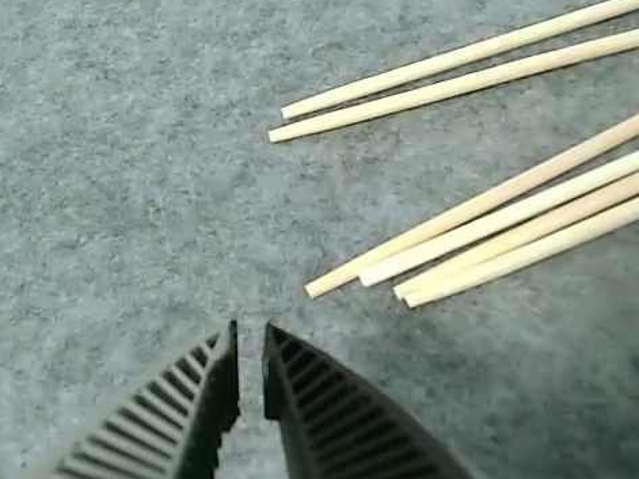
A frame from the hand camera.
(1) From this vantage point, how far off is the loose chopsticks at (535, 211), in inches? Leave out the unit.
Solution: 7.0
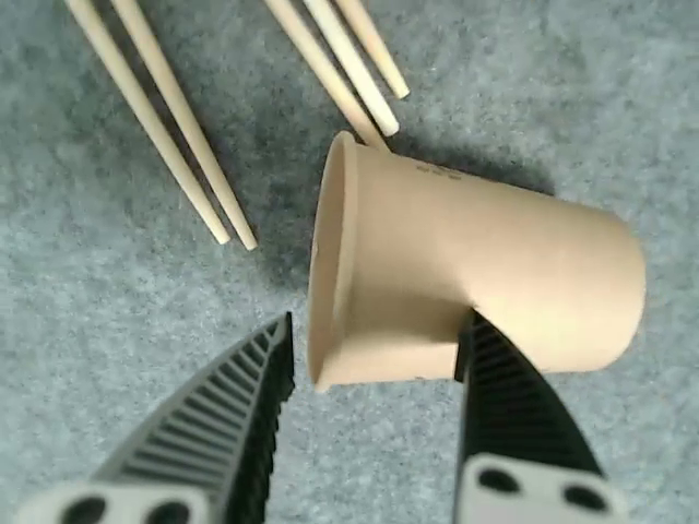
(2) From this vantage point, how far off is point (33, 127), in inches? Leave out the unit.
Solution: 6.8
